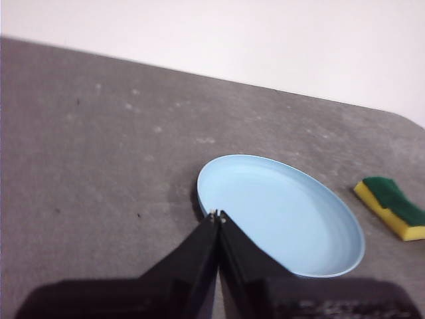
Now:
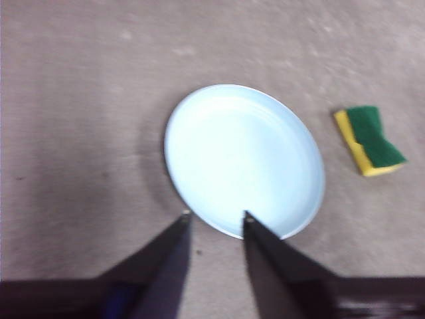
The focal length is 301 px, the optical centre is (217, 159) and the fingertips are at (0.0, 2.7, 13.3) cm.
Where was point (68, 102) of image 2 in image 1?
[107, 163]
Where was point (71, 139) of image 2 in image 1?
[107, 188]
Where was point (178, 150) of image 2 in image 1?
[209, 200]
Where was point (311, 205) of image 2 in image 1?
[353, 259]
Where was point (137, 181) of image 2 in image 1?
[169, 222]
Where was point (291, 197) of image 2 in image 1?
[330, 249]
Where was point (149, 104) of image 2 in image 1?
[178, 170]
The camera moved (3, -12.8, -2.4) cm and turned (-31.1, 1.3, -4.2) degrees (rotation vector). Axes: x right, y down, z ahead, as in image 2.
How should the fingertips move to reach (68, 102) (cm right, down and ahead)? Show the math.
Same point in image 1: (107, 163)
Lens distortion: small
With the camera's turn undone = (107, 163) rotated by (31.1, -1.3, 4.2) degrees = (87, -29)
Disparity in y = -29 - 102 = -131 px
Pixels from centre = -29 - 159 = -188 px
Depth = (focal length * move down - pixels from centre * move ahead) / disparity = (301 * (-12.8) - (-188) * (-2.4)) / (-131) = (-3852.8 - 451.2) / (-131) = -4304 / (-131) = 32.9 cm
Right of the camera = (x - centre x) * depth / focal length = (68 - 217) * 32.9 / 301 = -16.3 cm
Down from the camera = (y - centre y) * depth / focal length = (102 - 159) * 32.9 / 301 = -6.2 cm
Offset = (right, down, depth) - fingertips = (-16.3, -6.2, 32.9) - (0.0, 2.7, 13.3) = (-16.3, -8.9, 19.6) cm
Between the fingers? no
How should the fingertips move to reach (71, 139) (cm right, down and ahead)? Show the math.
Same point in image 1: (107, 188)
Lens distortion: small
With the camera's turn undone = (107, 188) rotated by (31.1, -1.3, 4.2) degrees = (91, 4)
Disparity in y = 4 - 139 = -135 px
Pixels from centre = 4 - 159 = -155 px
Depth = (focal length * move down - pixels from centre * move ahead) / disparity = (301 * (-12.8) - (-155) * (-2.4)) / (-135) = (-3852.8 - 372) / (-135) = -4224.8 / (-135) = 31.3 cm
Right of the camera = (x - centre x) * depth / focal length = (71 - 217) * 31.3 / 301 = -15.2 cm
Down from the camera = (y - centre y) * depth / focal length = (139 - 159) * 31.3 / 301 = -2.1 cm
Offset = (right, down, depth) - fingertips = (-15.2, -2.1, 31.3) - (0.0, 2.7, 13.3) = (-15.2, -4.8, 18.0) cm
Between the fingers? no
